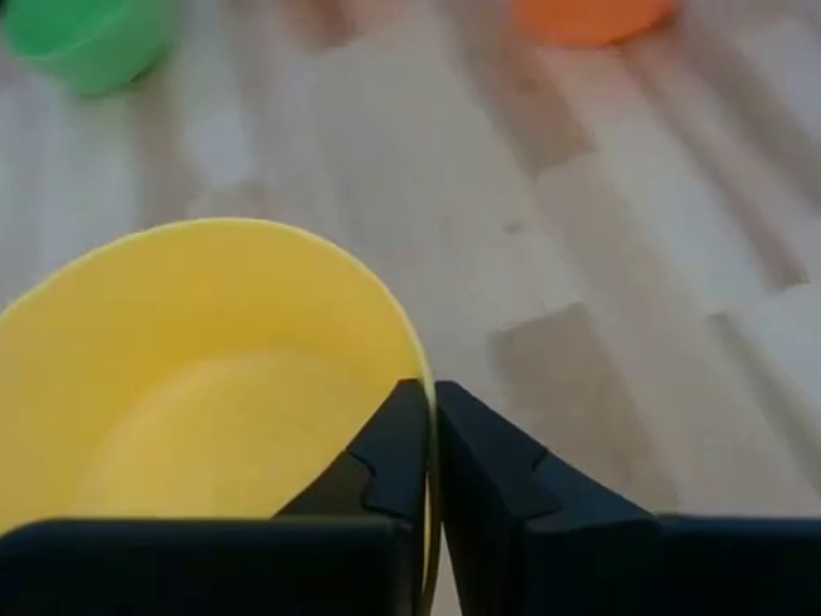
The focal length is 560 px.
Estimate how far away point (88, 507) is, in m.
0.146
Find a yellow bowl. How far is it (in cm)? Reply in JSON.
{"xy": [161, 394], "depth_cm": 15.9}
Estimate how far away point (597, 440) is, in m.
0.224
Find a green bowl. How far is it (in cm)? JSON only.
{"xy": [93, 41], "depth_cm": 36.1}
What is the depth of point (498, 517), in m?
0.065
